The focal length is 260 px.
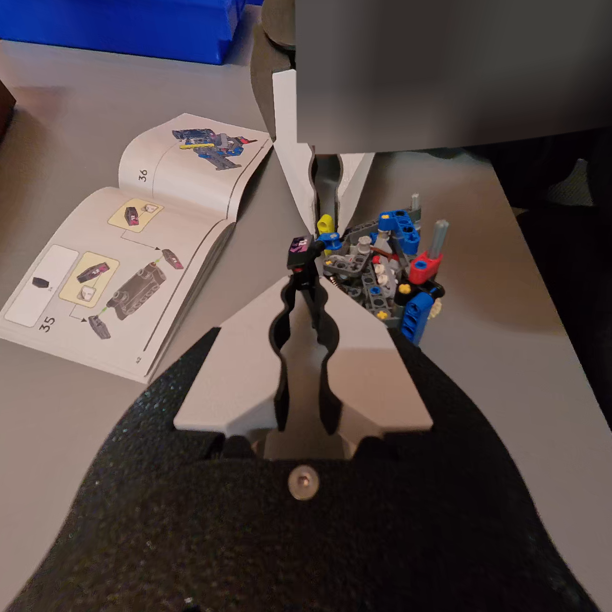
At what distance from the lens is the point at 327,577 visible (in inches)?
1.54

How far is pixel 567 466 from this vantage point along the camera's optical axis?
0.15 metres

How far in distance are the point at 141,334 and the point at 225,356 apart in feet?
0.36

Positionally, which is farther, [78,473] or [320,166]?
[320,166]

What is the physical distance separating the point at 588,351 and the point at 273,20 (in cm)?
30.3

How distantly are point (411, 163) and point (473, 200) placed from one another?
0.07 meters

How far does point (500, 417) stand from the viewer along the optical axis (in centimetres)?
16.2

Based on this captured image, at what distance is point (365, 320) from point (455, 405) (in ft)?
0.14

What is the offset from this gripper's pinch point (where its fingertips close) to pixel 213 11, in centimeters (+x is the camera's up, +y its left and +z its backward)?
(30.6, 10.1, -12.6)

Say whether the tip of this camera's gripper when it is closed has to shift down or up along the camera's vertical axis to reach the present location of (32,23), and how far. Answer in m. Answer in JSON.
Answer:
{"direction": "up", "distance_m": 0.309}

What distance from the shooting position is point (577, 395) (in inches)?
6.77

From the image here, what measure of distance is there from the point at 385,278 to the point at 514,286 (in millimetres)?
143

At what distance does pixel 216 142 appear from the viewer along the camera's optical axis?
0.802ft

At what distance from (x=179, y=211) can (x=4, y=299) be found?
0.411 feet

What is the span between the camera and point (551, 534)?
0.448 feet

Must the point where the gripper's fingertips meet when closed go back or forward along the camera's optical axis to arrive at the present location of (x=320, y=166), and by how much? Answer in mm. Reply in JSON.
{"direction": "forward", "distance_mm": 104}

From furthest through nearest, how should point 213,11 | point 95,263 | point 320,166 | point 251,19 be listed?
point 251,19
point 213,11
point 320,166
point 95,263

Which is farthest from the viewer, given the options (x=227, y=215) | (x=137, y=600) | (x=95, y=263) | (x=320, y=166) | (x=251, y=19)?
(x=251, y=19)

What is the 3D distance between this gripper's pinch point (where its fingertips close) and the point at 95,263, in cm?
14.4

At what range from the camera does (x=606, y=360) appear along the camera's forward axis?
0.17 metres

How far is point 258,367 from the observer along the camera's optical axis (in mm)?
80

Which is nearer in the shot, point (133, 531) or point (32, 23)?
point (133, 531)

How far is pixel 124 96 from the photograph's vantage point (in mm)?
280

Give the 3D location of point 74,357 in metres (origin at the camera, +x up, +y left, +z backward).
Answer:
(-0.031, 0.140, -0.155)

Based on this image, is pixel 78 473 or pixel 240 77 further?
pixel 240 77

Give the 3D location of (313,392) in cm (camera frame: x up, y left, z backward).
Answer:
(-5.4, -0.5, -15.9)

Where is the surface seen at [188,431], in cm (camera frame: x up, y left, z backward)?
(-3.1, 2.9, -6.3)
